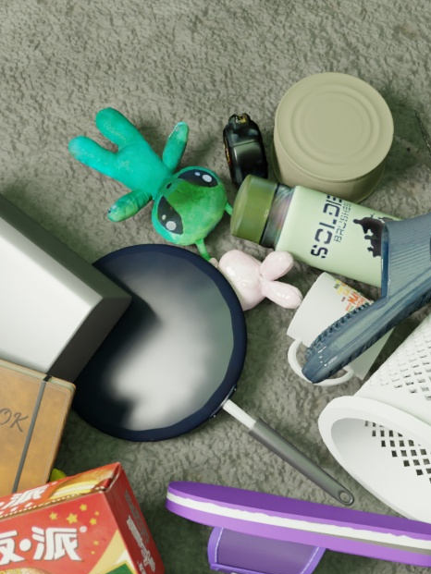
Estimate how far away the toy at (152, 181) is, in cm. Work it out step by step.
Endpoints: (68, 143), (231, 210)
True span: about 18.4 cm
Apparent span = sqrt((231 - 68)^2 + (210 - 143)^2) = 176 px
Focal length: about 850 px
Distance = focal length * true span / apparent span = 850 * 18.4 / 176 = 88.9 cm
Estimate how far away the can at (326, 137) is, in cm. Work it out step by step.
Endpoints: (333, 71), (333, 195)
True span: about 13.3 cm
Apparent span = 195 - 71 = 124 px
Distance = focal length * true span / apparent span = 850 * 13.3 / 124 = 91.2 cm
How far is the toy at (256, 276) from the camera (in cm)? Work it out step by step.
Endpoints: (209, 261), (294, 261)
True span: about 8.7 cm
Apparent span = 294 - 209 = 85 px
Distance = focal length * true span / apparent span = 850 * 8.7 / 85 = 87.0 cm
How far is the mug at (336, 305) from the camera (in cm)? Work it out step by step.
Endpoints: (354, 289), (300, 378)
True span: about 10.5 cm
Apparent span = sqrt((354 - 300)^2 + (378 - 289)^2) = 104 px
Distance = focal length * true span / apparent span = 850 * 10.5 / 104 = 85.8 cm
